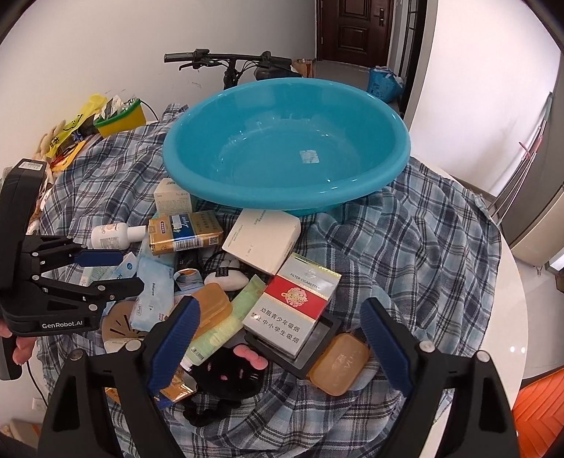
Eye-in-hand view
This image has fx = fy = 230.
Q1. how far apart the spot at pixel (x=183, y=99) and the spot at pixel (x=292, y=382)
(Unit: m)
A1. Straight line: 1.325 m.

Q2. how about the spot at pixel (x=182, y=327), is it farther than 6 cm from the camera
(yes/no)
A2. yes

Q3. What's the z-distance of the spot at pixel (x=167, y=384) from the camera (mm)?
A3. It's roughly 64 mm from the lens.

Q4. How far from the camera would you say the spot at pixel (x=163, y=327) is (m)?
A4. Around 0.079 m.

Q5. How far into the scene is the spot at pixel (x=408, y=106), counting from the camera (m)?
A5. Maybe 1.301 m.

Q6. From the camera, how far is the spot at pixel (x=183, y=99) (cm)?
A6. 101.8 cm.

